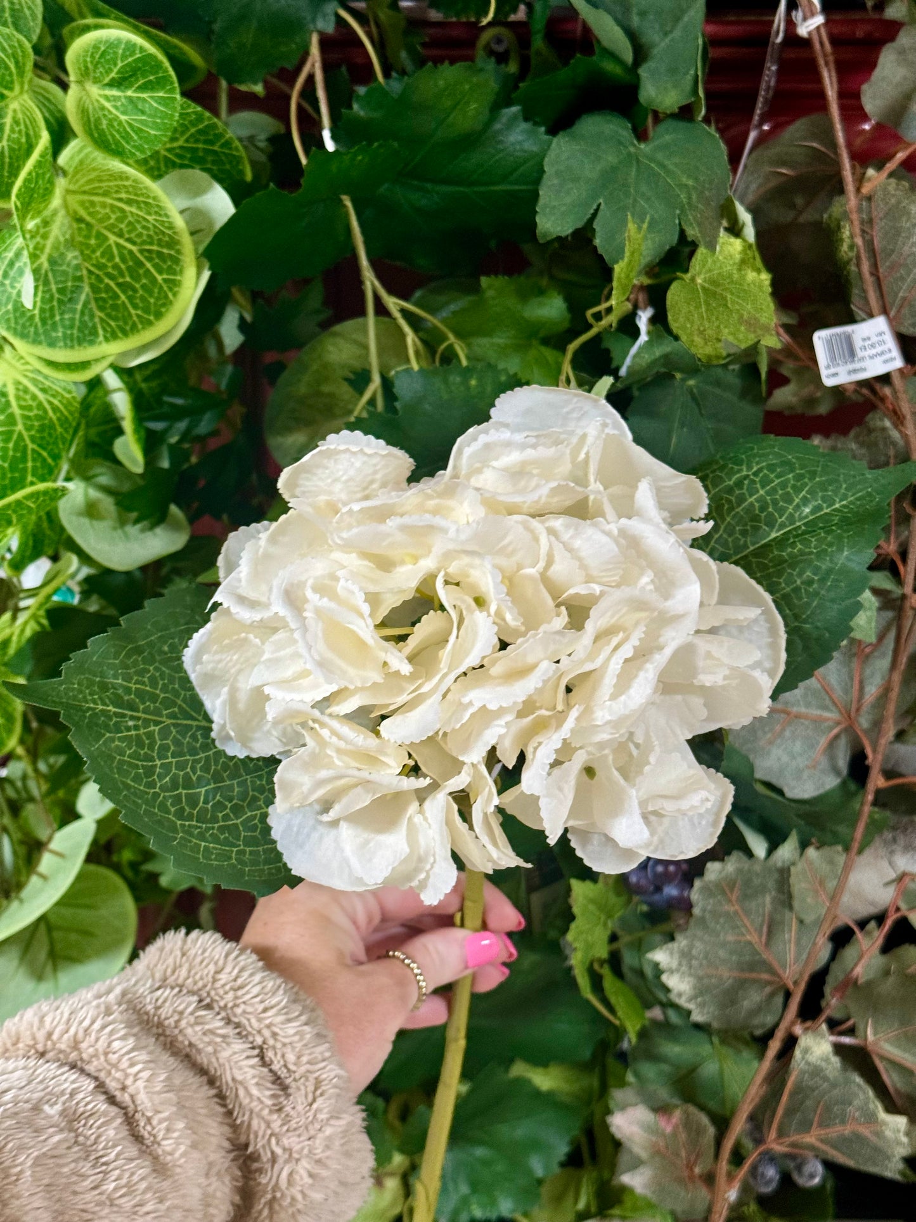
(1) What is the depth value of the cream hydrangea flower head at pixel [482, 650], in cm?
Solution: Estimated at 32.8 cm.
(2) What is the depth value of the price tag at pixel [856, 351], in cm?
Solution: Estimated at 50.4 cm.
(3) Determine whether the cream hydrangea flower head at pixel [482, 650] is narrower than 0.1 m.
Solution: no
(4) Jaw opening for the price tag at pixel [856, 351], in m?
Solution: About 0.037 m across.
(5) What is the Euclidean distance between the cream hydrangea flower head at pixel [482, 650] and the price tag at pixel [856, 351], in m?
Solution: About 0.278 m, straight-line.
